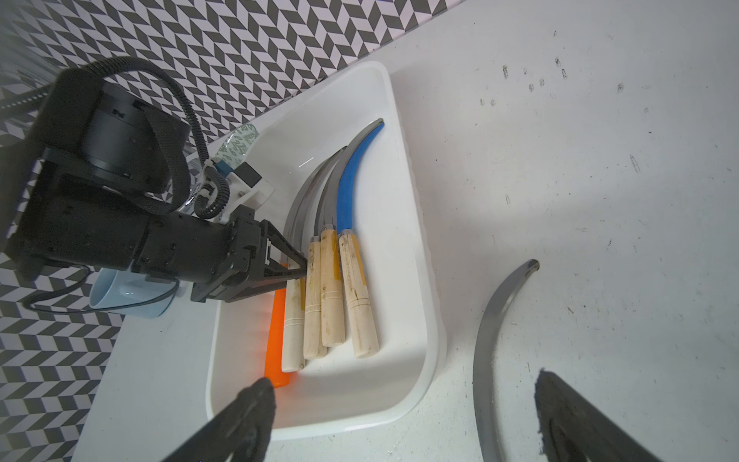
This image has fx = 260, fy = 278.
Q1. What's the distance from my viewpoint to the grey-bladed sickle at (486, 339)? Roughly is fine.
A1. The grey-bladed sickle at (486, 339) sits about 21cm away.

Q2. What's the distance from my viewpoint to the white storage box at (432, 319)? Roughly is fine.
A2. The white storage box at (432, 319) sits about 17cm away.

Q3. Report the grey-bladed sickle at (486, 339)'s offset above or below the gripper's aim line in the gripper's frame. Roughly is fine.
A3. The up/down move of the end effector in its own frame that lines it up with the grey-bladed sickle at (486, 339) is 7cm down.

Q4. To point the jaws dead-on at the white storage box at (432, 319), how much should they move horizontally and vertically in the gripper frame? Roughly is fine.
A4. In the gripper's own frame, pointing the fingers straight at the white storage box at (432, 319) calls for a shift of 3cm right and 3cm down.

